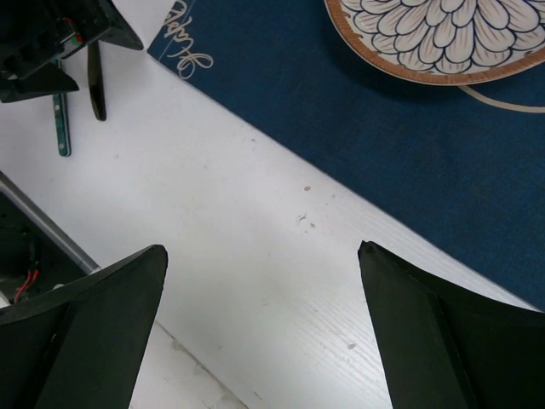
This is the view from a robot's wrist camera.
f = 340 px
Should the TCP slide left or right to align with the thin dark knife located at [94, 59]? Reply in plain English.
Pretty sure it's left.
Along the approach direction, how far must the gripper still advance to reach the thin dark knife located at [94, 59]? No need to be exact. Reply in plain English.
The thin dark knife located at [94, 59] is 29 cm ahead.
